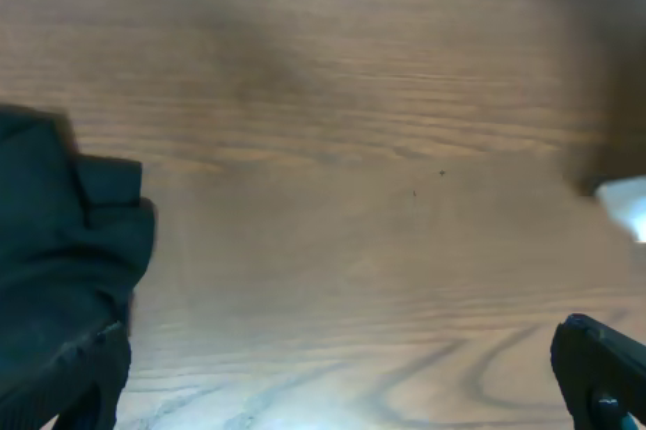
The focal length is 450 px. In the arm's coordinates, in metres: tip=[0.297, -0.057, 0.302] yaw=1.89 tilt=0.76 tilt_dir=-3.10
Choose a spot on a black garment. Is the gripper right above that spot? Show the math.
Black garment: at (25, 237)
Where the gripper would land: (246, 310)
Error right in the image ≈ -0.161 m
Error up in the image ≈ 0.049 m
Image right, in the arm's axes = (cos(yaw), sin(yaw)) = (cos(1.89), sin(1.89)) = (-0.314, 0.949)
Image up, in the arm's axes = (-sin(yaw), cos(yaw)) = (-0.949, -0.314)
Move = error right · image right + error up · image up = -0.161 · (-0.314, 0.949) + 0.049 · (-0.949, -0.314) = (0.004, -0.168) m
Goal = tip + move = (0.297, -0.057) + (0.004, -0.168) = (0.301, -0.225) m
Distance to move = √(0.004² + (-0.168)²) = 0.168 m
Lined up (within 0.02 m)? 0.168 ≥ 0.02, so no
